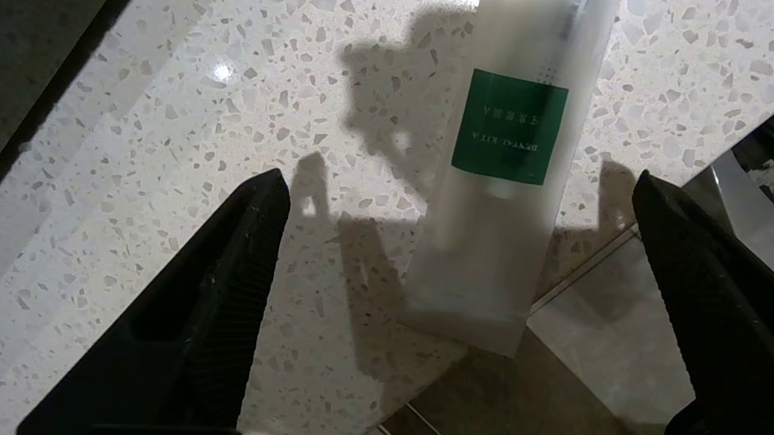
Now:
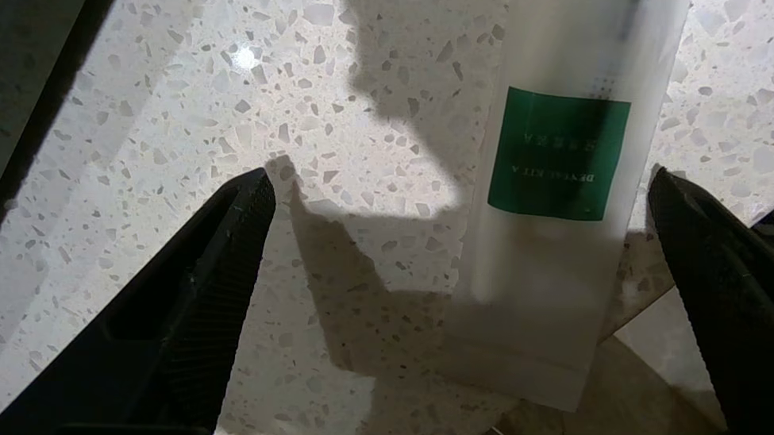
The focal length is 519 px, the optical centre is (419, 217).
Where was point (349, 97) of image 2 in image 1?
[343, 72]
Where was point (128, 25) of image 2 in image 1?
out of view
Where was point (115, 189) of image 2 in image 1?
[126, 138]
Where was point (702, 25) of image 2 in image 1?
[626, 36]
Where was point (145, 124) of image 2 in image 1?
[161, 82]
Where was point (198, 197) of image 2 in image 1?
[201, 150]
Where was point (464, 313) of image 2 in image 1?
[425, 266]
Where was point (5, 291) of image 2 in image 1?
[5, 229]
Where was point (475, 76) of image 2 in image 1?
[448, 63]
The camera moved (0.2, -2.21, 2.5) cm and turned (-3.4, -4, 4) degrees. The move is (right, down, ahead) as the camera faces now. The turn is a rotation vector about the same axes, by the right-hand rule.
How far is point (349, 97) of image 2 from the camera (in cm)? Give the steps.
Same point in image 1: (343, 72)
Lens distortion: small
Corrected for the turn = (343, 72) rotated by (3.4, 4, -4) degrees = (368, 44)
Disparity in y = 44 - 97 = -53 px
Pixels from centre = 44 - 217 = -173 px
Depth = (focal length * move down - pixels from centre * move ahead) / disparity = (519 * (-2.21) - (-173) * 2.5) / (-53) = (-1146.99 - (-432.5)) / (-53) = -714.49 / (-53) = 13.5 cm
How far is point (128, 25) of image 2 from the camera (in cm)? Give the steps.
Same point in image 1: out of view, so can't triangulate
Depth by eye ≈ 13.6 cm
